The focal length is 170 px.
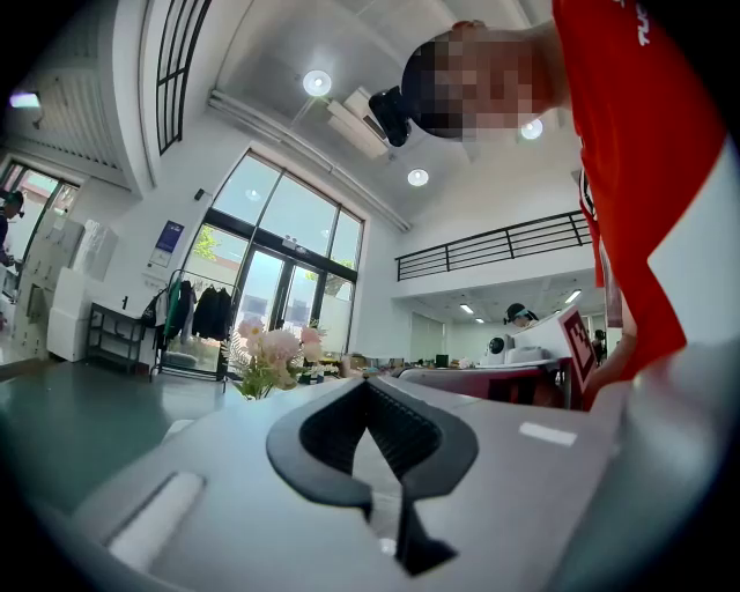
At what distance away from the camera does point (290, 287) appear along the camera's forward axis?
3.348 m

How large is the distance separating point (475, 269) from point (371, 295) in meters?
2.629

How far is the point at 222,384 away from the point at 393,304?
4349 millimetres

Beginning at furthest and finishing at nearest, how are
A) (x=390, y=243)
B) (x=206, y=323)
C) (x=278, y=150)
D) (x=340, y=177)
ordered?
(x=390, y=243)
(x=340, y=177)
(x=278, y=150)
(x=206, y=323)

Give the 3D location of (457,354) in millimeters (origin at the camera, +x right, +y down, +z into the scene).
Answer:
(3901, 2612, 6588)

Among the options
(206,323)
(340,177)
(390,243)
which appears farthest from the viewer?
(390,243)

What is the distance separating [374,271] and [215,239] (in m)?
3.603

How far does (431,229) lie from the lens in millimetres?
4801

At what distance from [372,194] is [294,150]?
225.3 cm

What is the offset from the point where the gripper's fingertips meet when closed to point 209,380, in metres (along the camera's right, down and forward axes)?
(-2.357, 1.312, 1.885)

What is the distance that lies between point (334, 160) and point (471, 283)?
433.4 centimetres

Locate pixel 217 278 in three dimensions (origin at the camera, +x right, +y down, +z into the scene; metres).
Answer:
(-2.408, -0.229, 2.413)

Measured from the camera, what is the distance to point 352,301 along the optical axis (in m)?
4.359

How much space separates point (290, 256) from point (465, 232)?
13.901ft

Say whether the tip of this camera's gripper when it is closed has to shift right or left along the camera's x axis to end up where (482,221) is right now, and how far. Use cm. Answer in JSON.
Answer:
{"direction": "right", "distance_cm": 300.2}

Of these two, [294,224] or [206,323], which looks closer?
[206,323]

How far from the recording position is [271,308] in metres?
3.019

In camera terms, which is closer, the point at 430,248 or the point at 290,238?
the point at 290,238

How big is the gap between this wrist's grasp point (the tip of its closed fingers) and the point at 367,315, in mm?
4182

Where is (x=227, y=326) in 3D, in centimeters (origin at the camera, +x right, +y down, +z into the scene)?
(-195.0, 49.8, 212.0)

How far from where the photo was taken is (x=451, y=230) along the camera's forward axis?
4.340m

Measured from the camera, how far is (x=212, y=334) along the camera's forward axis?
1.991 meters

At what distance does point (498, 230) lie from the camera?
340.5 cm

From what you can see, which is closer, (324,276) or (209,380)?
(209,380)

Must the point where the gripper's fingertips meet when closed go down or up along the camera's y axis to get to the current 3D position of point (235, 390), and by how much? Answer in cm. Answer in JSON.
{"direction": "down", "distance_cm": 136.3}

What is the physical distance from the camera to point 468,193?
416.1 cm

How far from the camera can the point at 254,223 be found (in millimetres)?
2936
